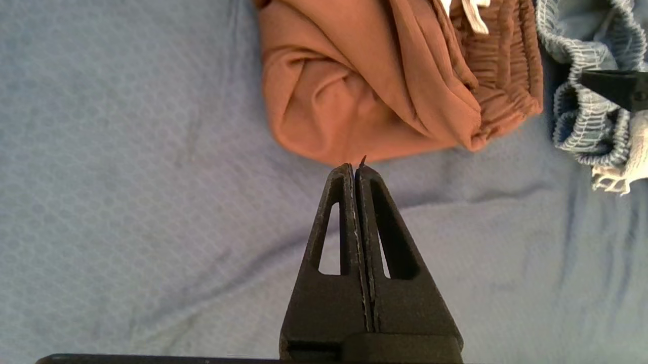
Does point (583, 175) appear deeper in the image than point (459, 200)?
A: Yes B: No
A
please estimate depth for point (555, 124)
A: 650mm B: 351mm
B
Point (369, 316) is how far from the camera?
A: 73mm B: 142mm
A
